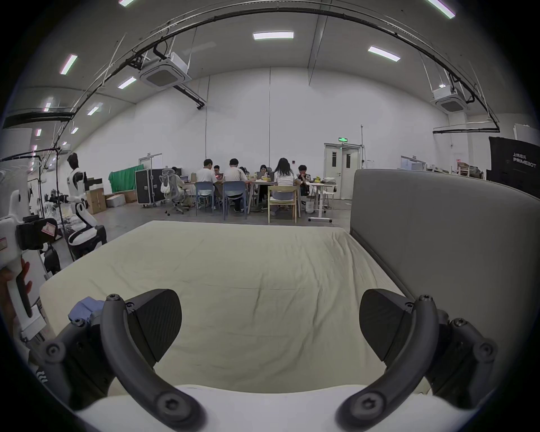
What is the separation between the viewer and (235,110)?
531.1 cm

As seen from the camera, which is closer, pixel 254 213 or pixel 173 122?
pixel 254 213

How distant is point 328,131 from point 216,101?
464.1 cm

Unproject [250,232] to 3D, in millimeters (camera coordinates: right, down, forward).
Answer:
(-149, 127, 1233)

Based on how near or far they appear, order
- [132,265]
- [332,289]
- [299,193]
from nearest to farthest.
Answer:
[332,289], [132,265], [299,193]

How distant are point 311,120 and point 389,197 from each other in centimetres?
585.3

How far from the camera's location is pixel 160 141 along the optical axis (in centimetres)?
577.8

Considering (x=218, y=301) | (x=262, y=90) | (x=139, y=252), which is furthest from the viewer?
(x=262, y=90)

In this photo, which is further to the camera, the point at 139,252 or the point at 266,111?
the point at 266,111

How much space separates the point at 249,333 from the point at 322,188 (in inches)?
115.93

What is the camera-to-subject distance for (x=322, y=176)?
5800 millimetres

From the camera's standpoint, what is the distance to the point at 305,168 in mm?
4151

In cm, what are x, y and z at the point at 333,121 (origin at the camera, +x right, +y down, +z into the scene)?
(243.4, -363.8, 518.0)

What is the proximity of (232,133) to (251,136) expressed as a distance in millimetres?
756

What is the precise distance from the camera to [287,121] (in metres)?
5.327

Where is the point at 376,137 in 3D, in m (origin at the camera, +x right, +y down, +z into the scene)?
(4.399, -3.275, 5.143)

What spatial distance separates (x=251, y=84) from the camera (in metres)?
4.954

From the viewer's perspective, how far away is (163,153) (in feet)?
19.439

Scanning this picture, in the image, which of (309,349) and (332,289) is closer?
(309,349)

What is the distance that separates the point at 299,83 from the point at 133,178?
884.8 cm

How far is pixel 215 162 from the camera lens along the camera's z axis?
5927 mm

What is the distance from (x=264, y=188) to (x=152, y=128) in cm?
659.2

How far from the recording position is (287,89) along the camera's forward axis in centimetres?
493.6
